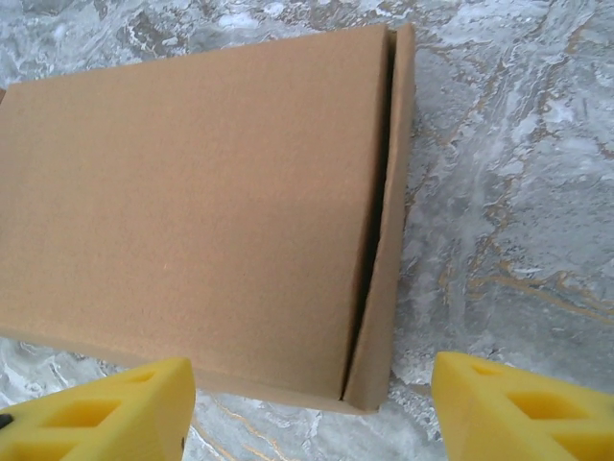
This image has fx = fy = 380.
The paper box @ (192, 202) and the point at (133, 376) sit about 9.9 cm from each other.
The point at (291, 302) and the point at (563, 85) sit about 17.0 cm from each other.
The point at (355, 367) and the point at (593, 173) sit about 13.8 cm from each other.
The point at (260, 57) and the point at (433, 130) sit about 9.6 cm from each other.
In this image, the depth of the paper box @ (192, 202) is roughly 16.8 cm.
